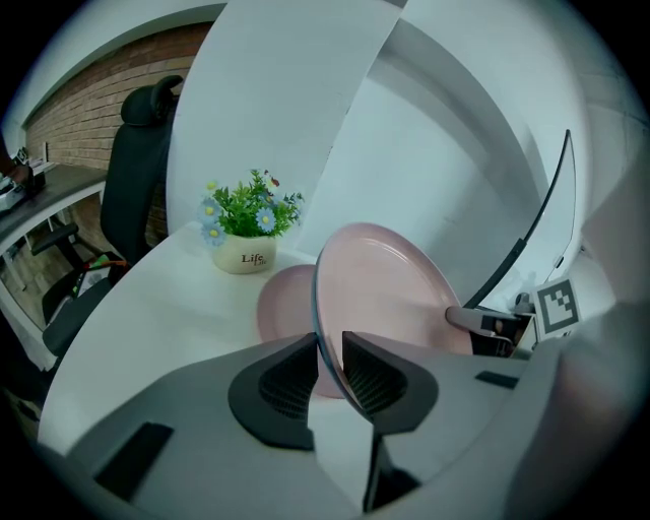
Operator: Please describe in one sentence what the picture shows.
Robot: The picture shows a wide-angle view of a gripper grasping a pink plate over a white table, on which another pink plate and a pot of blue flowers are placed.
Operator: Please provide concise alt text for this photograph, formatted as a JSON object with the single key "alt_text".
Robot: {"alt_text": "A gripper holds a pink plate upright above a white table, near a potted plant with blue flowers."}
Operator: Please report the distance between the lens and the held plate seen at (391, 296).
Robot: 0.181 m
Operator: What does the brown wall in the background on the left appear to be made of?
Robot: The wall appears to be made of brick.
